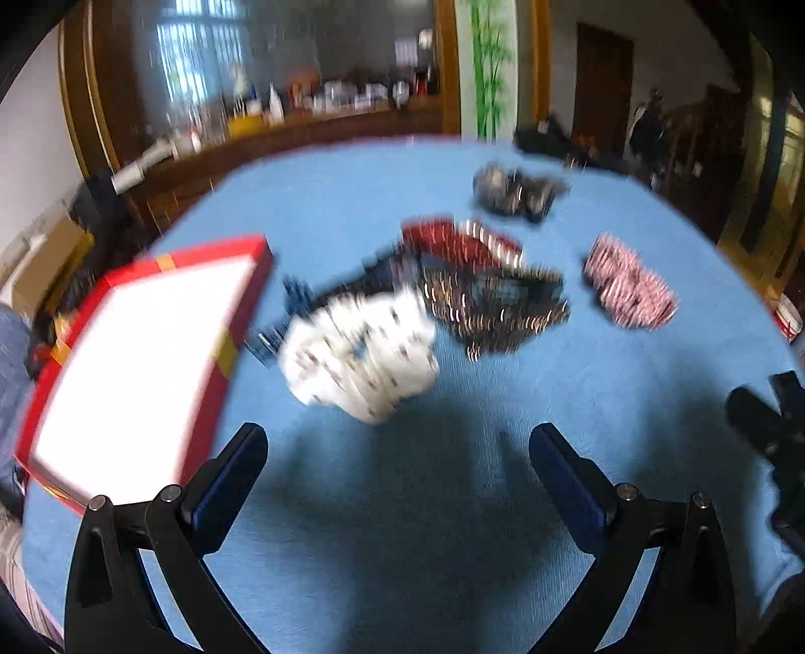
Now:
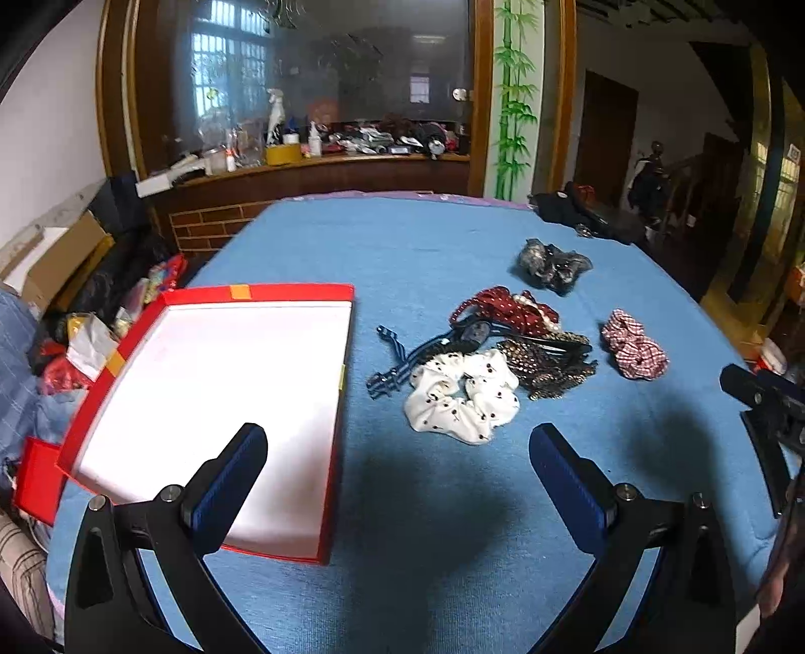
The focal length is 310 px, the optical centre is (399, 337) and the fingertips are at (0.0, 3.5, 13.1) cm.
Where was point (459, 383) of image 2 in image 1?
[357, 338]
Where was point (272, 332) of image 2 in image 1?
[184, 300]
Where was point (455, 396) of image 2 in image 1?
[343, 356]
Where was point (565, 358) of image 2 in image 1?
[521, 299]
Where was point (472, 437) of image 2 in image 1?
[362, 413]
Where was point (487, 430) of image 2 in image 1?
[381, 404]
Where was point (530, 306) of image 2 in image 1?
[473, 235]
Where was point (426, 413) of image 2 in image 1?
[306, 380]
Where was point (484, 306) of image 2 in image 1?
[410, 239]
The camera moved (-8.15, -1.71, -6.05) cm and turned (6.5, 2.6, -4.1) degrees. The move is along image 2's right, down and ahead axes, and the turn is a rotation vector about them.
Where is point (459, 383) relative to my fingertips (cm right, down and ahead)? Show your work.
Match in image 1: (357, 338)
Lens distortion: small
With the camera's turn undone = (357, 338) rotated by (-6.5, -2.6, 4.1) degrees = (341, 370)
Parallax in x = 341 - 459 = -118 px
Pixels from centre = 341 - 399 = -58 px
Depth = (focal length × move right - pixels from centre × move ahead) / parallax = (310 × (-8.15) - (-58) × (-6.05)) / (-118) = (-2526.5 - 350.9) / (-118) = -2877.4 / (-118) = 24.4 cm
Right of the camera = (x - centre x) × depth / focal length = (459 - 399) × 24.4 / 310 = 4.7 cm
Down from the camera = (y - centre y) × depth / focal length = (383 - 337) × 24.4 / 310 = 3.6 cm
Offset = (right, down, depth) - fingertips = (4.7, 3.6, 24.4) - (0.0, 3.5, 13.1) = (4.7, 0.1, 11.3) cm
Between the fingers? no
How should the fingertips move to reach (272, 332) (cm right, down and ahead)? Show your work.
Match in image 1: (184, 300)
Lens distortion: too large to triangulate
Depth by eye ≈ 29.8 cm
Right of the camera ≈ -13.0 cm
Down from the camera ≈ -0.4 cm
Offset = (right, down, depth) - fingertips = (-13.0, -0.4, 29.8) - (0.0, 3.5, 13.1) = (-13.0, -3.9, 16.7) cm
Between the fingers? no
